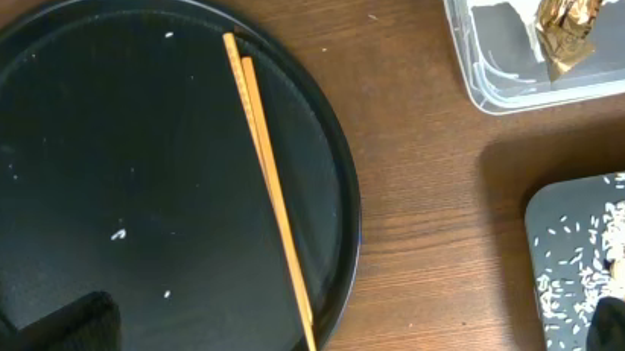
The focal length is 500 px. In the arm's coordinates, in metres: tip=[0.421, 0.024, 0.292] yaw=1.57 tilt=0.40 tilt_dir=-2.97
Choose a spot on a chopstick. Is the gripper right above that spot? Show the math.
Chopstick: pixel (242, 67)
Where the gripper would land: (379, 171)
Error right in the image ≈ -0.108 m
Error up in the image ≈ 0.081 m
Image right, in the arm's axes = (cos(yaw), sin(yaw)) = (cos(1.57), sin(1.57)) = (0.001, 1.000)
Image up, in the arm's axes = (-sin(yaw), cos(yaw)) = (-1.000, 0.001)
Move = error right × image right + error up × image up = -0.108 × (0.001, 1.000) + 0.081 × (-1.000, 0.001) = (-0.081, -0.108) m
Goal = tip + move = (0.421, 0.024) + (-0.081, -0.108) = (0.340, -0.084) m
Length of the move = √((-0.081)² + (-0.108)²) = 0.135 m
Lined up (within 0.02 m)? 0.135 ≥ 0.02, so no
